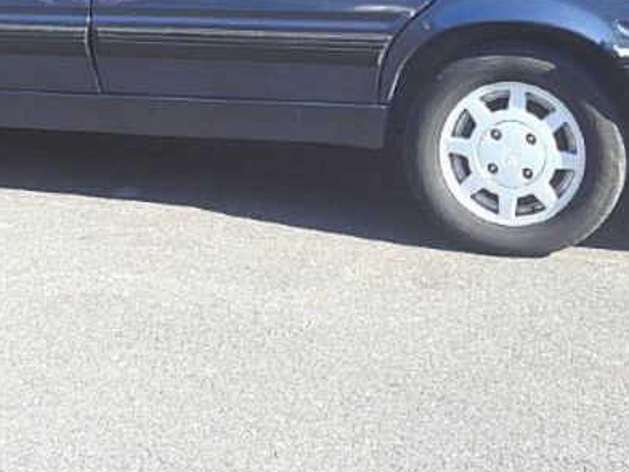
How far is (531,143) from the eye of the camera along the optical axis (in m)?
4.96

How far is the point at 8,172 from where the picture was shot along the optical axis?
19.5 feet

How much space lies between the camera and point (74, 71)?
523cm

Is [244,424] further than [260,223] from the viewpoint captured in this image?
No

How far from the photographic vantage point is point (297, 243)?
512 centimetres

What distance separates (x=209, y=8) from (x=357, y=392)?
5.32 ft

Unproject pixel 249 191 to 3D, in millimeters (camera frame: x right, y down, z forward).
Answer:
(-236, -160, 5734)

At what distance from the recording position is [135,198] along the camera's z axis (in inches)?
221

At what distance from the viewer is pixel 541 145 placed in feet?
16.3

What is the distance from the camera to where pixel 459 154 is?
5.01 m

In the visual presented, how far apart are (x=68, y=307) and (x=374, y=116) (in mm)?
1196

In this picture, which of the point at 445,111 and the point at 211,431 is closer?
the point at 211,431

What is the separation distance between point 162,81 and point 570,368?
5.80ft

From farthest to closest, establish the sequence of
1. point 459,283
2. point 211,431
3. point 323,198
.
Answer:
point 323,198 > point 459,283 > point 211,431

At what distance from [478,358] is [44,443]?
120 cm

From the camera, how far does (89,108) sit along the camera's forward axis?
208 inches

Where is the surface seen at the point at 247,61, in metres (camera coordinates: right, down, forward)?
(-0.21, -0.56, 5.06)

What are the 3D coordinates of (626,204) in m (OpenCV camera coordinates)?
(1.09, -0.11, 5.61)

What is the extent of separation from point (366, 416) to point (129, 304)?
100 cm

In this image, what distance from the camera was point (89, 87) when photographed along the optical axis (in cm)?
525

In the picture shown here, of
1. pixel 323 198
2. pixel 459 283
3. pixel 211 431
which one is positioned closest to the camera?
pixel 211 431

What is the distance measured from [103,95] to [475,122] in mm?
1245

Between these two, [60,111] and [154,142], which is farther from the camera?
[154,142]
